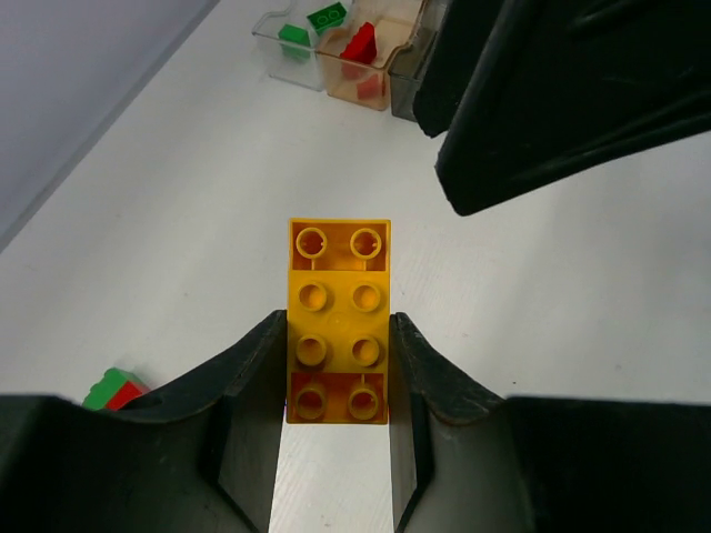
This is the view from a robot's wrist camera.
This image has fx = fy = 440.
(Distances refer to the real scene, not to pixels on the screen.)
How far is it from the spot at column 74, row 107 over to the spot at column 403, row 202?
about 40.1 centimeters
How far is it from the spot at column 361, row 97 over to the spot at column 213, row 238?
about 23.1 centimeters
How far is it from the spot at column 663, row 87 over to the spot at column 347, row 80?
about 45.0 centimeters
